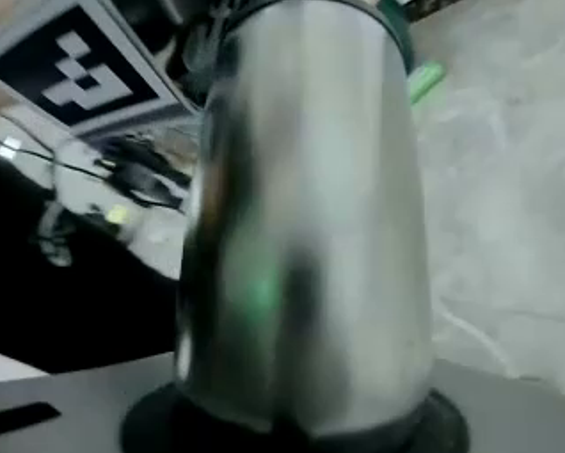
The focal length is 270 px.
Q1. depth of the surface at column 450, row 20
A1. 0.670 m or so.

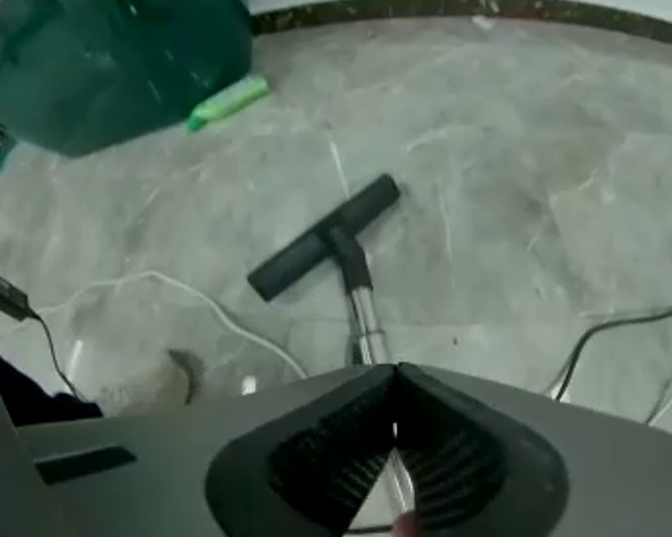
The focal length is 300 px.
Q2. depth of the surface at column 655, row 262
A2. 0.316 m or so.

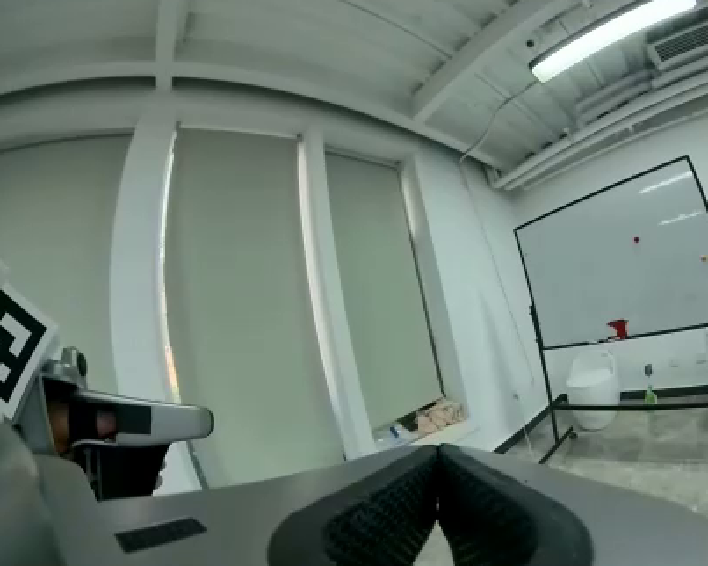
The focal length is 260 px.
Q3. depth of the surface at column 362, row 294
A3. 1.827 m or so.

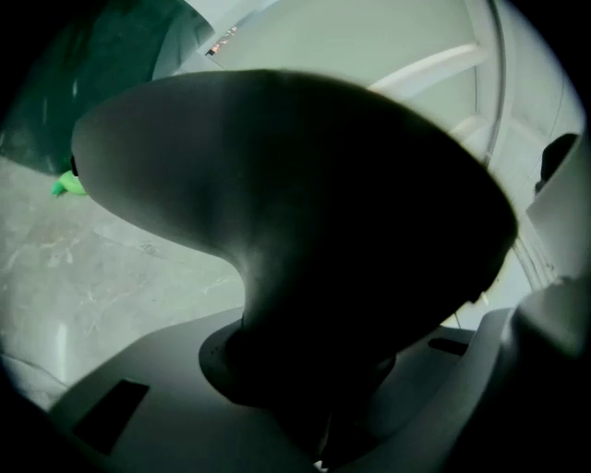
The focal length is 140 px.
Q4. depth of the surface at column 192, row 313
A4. 0.312 m or so.

